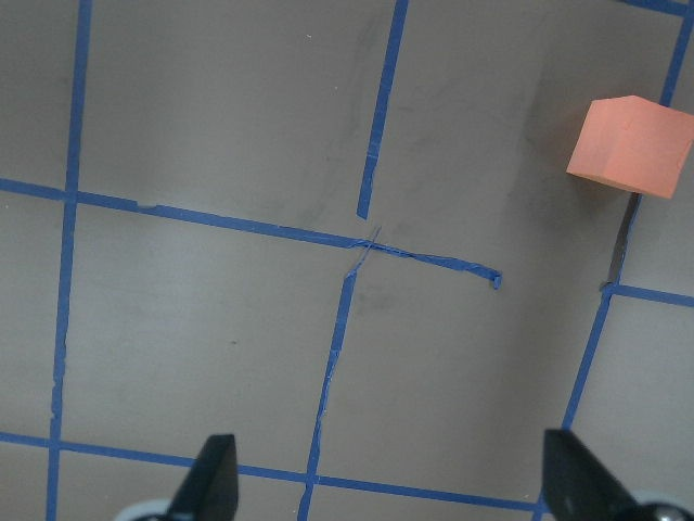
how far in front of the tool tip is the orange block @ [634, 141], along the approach 23.1 cm
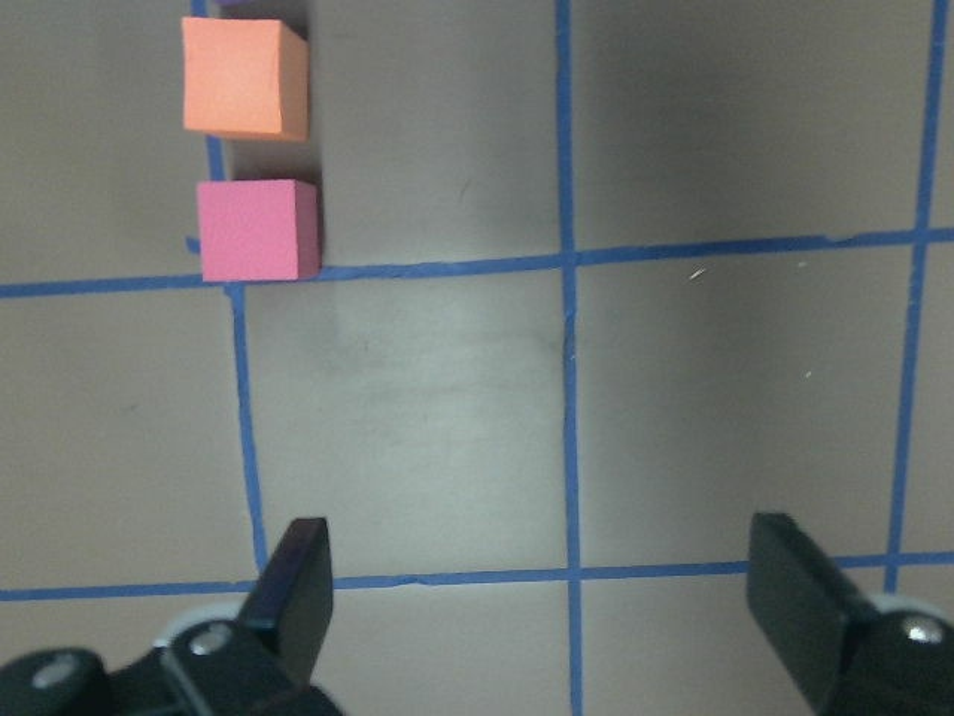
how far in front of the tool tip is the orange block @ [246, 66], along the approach 27.9 cm
